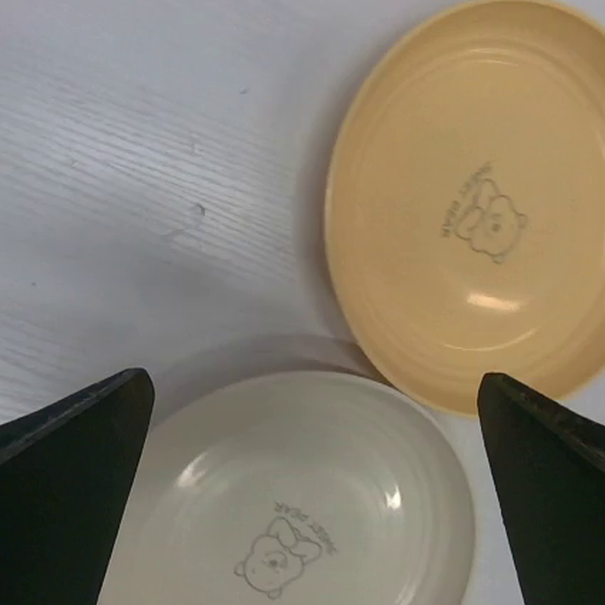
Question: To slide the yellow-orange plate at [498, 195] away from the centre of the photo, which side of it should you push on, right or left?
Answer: left

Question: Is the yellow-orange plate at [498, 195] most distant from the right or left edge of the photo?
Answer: left

